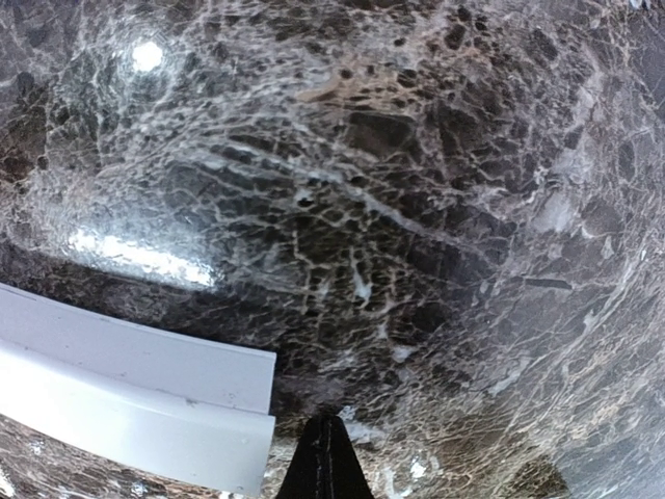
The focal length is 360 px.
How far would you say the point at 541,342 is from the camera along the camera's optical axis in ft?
0.285

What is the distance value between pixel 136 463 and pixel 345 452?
4.8 centimetres

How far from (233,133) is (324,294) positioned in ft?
0.129

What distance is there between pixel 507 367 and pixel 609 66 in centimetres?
8.6

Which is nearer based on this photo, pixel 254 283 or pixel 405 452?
pixel 254 283

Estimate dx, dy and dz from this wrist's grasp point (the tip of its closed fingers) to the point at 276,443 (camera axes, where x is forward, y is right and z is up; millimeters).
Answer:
(3, -14, -6)

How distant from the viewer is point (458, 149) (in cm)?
6.8

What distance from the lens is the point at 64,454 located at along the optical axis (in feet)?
0.337

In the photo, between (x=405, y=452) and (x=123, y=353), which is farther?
(x=405, y=452)

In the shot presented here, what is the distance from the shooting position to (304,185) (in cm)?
7.0

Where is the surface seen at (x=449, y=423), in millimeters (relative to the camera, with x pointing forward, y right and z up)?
(96, 39, -53)

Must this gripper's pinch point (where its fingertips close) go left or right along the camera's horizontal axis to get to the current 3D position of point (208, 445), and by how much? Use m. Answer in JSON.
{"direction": "left", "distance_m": 0.024}

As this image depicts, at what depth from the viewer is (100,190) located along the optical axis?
0.068m

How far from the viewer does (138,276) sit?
75 mm

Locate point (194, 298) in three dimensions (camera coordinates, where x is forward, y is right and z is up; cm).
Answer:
(7.8, -2.9, -1.1)

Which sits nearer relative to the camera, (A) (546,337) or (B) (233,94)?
(B) (233,94)

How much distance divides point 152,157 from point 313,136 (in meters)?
0.033

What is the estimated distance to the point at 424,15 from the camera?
0.189 ft

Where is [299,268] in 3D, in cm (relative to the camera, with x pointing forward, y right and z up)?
(7.6, -0.5, -0.4)

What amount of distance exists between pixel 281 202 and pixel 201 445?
0.053m

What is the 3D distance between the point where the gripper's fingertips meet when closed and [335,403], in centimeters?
1.1

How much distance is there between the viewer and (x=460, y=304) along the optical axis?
0.081 meters

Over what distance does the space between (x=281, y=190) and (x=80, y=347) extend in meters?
0.057

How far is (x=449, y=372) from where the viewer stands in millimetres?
88

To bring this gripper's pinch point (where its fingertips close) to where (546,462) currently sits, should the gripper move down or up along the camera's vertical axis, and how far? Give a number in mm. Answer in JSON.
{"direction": "down", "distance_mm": 38}
